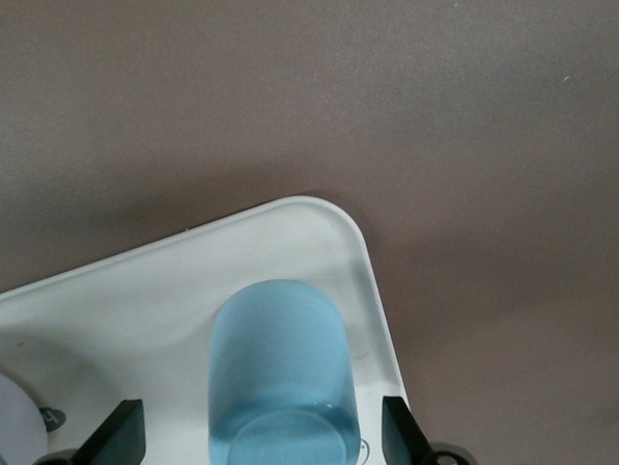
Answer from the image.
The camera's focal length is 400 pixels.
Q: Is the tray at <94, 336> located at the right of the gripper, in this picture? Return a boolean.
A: false
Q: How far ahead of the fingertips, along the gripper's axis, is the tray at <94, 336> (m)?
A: 0.050 m forward.
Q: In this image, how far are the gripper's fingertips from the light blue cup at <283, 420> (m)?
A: About 0.031 m from the light blue cup at <283, 420>.
